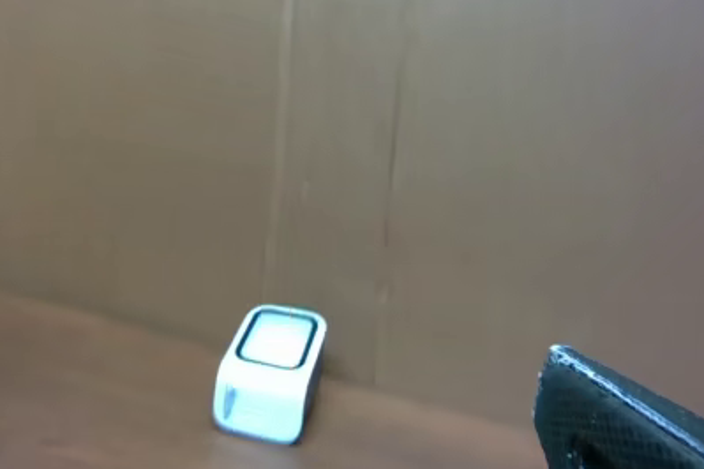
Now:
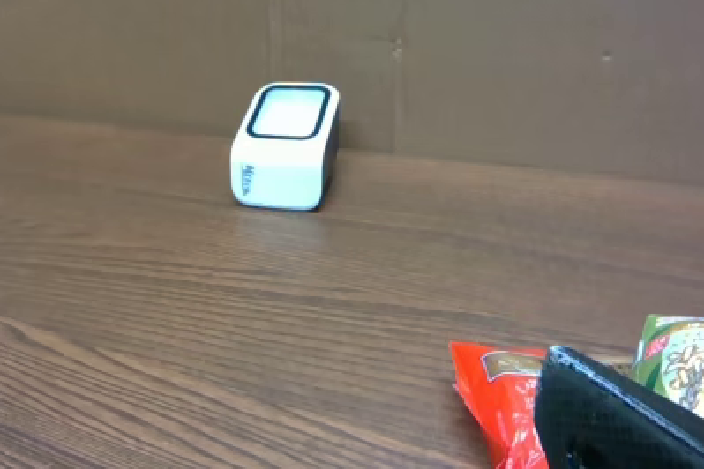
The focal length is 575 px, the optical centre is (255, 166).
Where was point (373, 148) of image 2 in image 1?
[353, 380]
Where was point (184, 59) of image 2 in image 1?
[182, 265]
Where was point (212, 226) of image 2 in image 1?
[188, 451]
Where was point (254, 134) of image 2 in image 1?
[243, 358]
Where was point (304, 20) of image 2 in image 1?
[299, 249]
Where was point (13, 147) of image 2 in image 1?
[0, 328]
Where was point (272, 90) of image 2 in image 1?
[264, 313]
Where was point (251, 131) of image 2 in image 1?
[239, 353]
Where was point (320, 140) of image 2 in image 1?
[304, 372]
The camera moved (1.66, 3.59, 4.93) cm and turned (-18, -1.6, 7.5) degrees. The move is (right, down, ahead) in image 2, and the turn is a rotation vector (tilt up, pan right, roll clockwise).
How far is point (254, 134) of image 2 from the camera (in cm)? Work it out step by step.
Match in image 1: (243, 358)
Lens distortion: small
Corrected for the turn = (243, 358) rotated by (18, 1.6, -7.5) degrees = (272, 170)
Disparity in y = 170 - 134 = 36 px
Pixels from centre = 170 - 166 = 4 px
Depth = (focal length · move down - pixels from centre · move ahead) / disparity = (575 · 3.59 - 4 · 4.93) / 36 = (2064.25 - 19.72) / 36 = 2044.53 / 36 = 56.8 cm
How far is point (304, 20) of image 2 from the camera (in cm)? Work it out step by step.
Match in image 1: (299, 249)
Lens distortion: small
Corrected for the turn = (299, 249) rotated by (18, 1.6, -7.5) degrees = (314, 60)
Disparity in y = 60 - 20 = 40 px
Pixels from centre = 60 - 166 = -106 px
Depth = (focal length · move down - pixels from centre · move ahead) / disparity = (575 · 3.59 - (-106) · 4.93) / 40 = (2064.25 - (-522.58)) / 40 = 2586.83 / 40 = 64.7 cm
